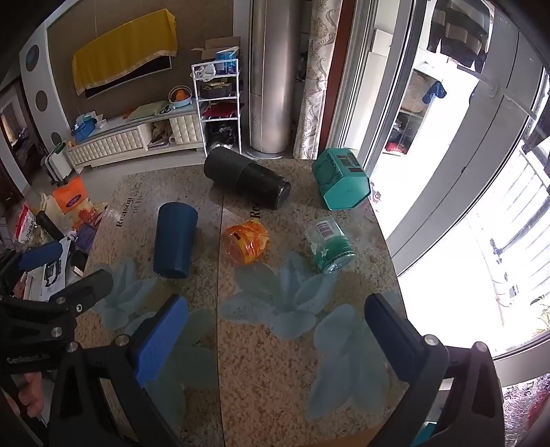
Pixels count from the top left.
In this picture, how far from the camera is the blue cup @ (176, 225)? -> around 31.8 cm
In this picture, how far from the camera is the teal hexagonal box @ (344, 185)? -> around 37.1 cm
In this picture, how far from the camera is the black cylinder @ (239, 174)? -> around 38.4 cm
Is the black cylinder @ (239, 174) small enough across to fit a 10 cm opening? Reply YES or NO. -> YES
